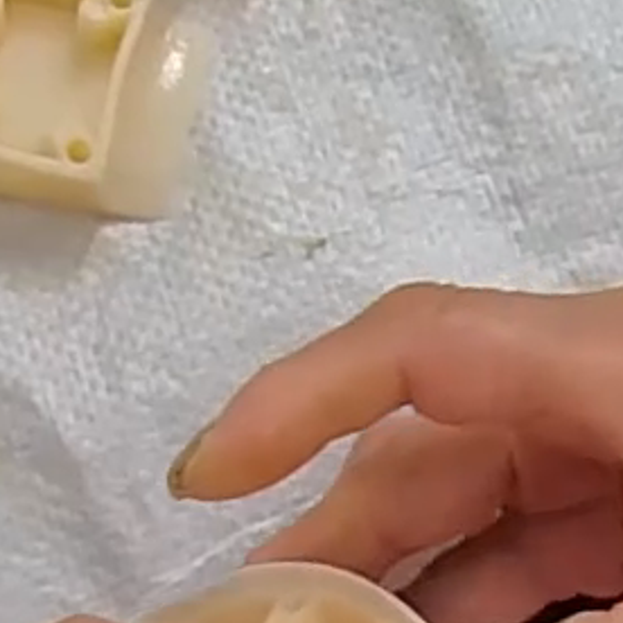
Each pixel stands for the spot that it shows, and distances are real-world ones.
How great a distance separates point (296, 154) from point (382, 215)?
22 mm

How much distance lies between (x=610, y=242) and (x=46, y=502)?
0.126 meters

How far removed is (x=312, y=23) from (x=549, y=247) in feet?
0.230

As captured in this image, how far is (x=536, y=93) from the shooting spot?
0.271 m

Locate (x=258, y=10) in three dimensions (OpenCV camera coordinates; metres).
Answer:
(-0.012, -0.066, 0.277)

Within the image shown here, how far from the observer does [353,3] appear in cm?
27.7

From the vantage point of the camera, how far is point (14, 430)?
0.254 metres

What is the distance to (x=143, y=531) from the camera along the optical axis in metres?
0.250

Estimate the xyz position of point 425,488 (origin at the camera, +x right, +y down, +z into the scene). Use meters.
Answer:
(0.018, 0.028, 0.207)

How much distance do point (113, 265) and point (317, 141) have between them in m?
0.050

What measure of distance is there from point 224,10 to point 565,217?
0.281 feet

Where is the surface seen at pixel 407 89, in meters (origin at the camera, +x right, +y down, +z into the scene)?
(0.021, -0.048, 0.274)

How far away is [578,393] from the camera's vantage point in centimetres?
17.3

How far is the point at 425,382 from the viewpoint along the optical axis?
0.174 m

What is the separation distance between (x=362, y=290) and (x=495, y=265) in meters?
0.029

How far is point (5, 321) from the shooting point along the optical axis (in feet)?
0.848

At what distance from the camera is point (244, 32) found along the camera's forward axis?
27.5cm

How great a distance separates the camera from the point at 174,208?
0.872 ft
